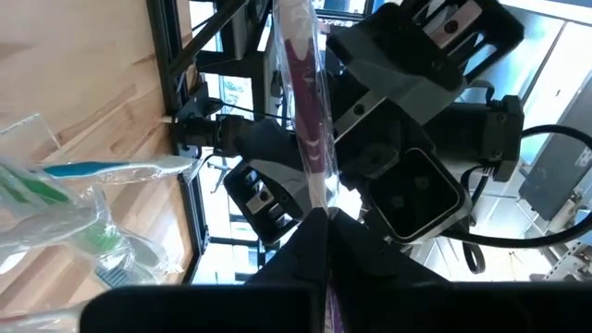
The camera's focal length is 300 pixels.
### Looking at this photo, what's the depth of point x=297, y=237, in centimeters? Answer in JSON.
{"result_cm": 7.9}

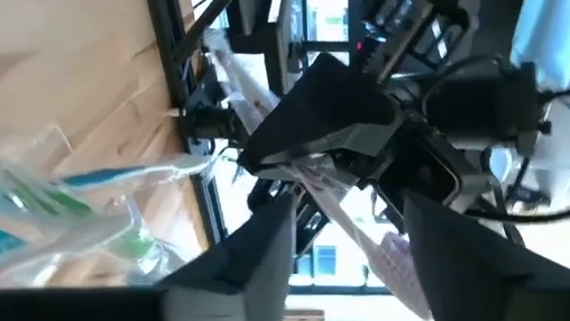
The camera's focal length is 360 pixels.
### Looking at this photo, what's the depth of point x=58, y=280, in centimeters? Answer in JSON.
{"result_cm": 39.1}

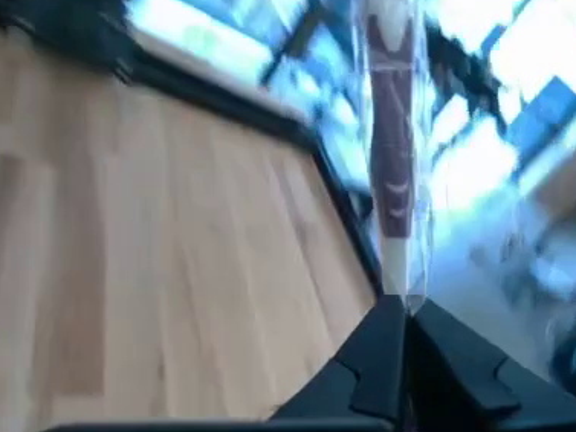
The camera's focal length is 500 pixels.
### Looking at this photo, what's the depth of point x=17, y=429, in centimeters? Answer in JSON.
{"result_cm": 30.5}

